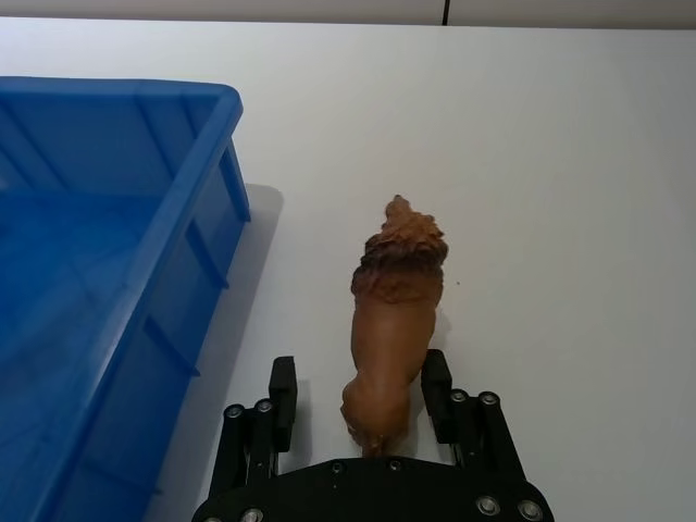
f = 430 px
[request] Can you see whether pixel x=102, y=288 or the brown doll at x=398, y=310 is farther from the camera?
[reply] Pixel x=102, y=288
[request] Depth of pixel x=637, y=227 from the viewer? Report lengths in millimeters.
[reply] ~234 millimeters
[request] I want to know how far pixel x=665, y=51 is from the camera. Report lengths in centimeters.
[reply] ~34.0 centimeters
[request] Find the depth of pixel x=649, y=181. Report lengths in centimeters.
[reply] ~25.6 centimeters
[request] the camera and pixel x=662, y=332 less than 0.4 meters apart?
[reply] Yes
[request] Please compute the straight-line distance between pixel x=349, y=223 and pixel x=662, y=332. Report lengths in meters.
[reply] ~0.162 meters
